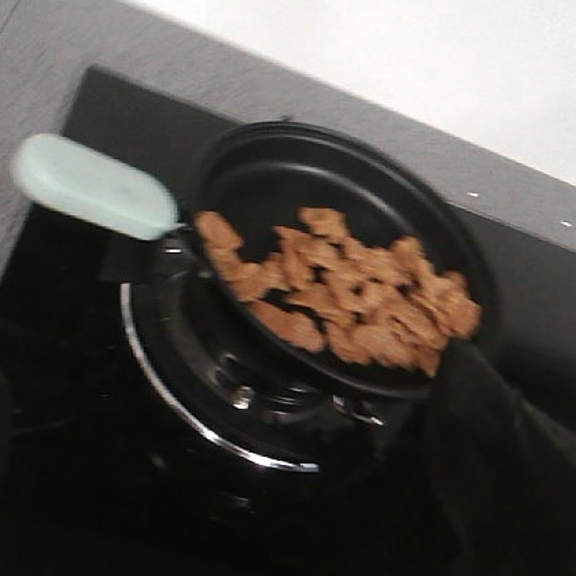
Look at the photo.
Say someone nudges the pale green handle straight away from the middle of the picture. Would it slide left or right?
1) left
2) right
1
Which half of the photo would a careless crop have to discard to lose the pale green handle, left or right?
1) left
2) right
1
